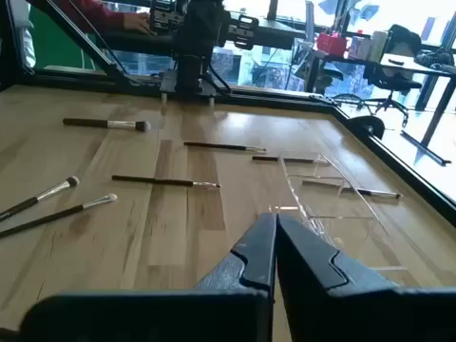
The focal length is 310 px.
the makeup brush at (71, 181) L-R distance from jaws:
230 millimeters to the left.
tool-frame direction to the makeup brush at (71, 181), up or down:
Down.
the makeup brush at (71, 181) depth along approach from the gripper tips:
252 millimeters.
